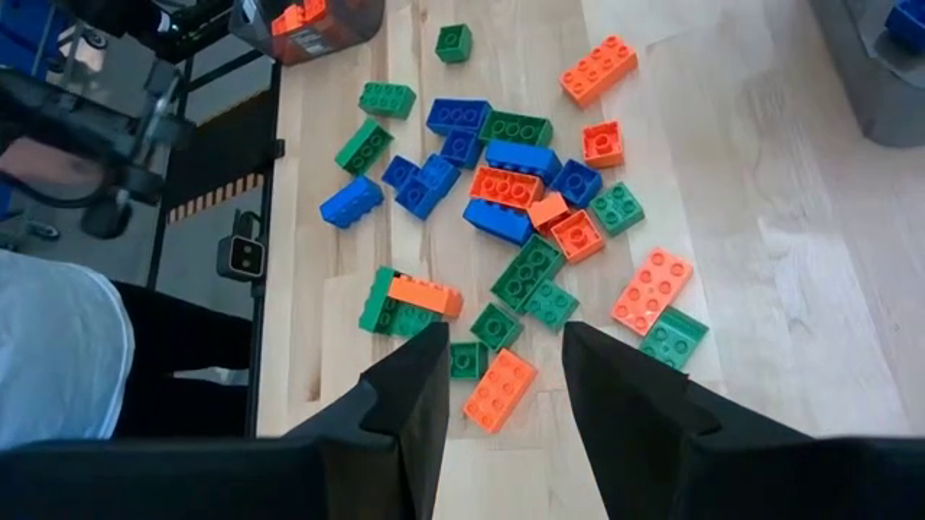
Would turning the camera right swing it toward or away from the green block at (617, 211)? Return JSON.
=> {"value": "toward"}
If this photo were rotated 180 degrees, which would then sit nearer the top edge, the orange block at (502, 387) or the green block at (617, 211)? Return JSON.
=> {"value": "the orange block"}
